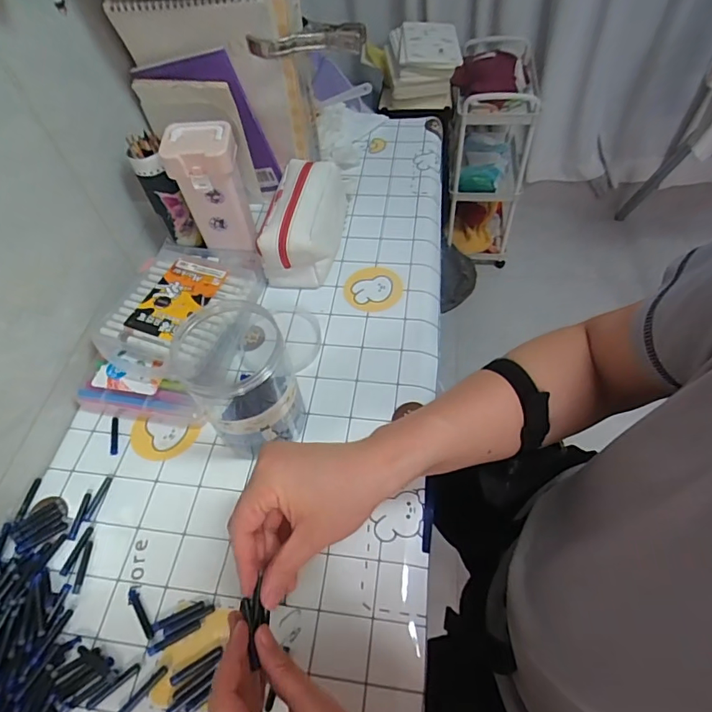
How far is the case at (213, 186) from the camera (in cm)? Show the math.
Edge pixels: (191, 121), (220, 250)
True span ≈ 17.3 cm
Span in the image = √((220 - 191)² + (250 - 121)²) = 132 px
Focal length ≈ 470 px
Depth = focal length · true span / span in the image = 470 · 17.3 / 132 = 61.6 cm
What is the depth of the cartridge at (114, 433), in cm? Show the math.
Edge pixels: (114, 416), (114, 455)
True span ≈ 4.4 cm
Span in the image = 455 - 416 = 39 px
Depth = focal length · true span / span in the image = 470 · 4.4 / 39 = 53.0 cm
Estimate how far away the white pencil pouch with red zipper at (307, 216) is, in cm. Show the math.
Edge pixels: (328, 162), (281, 287)
True span ≈ 18.8 cm
Span in the image = √((328 - 281)² + (287 - 162)²) = 134 px
Depth = focal length · true span / span in the image = 470 · 18.8 / 134 = 65.9 cm
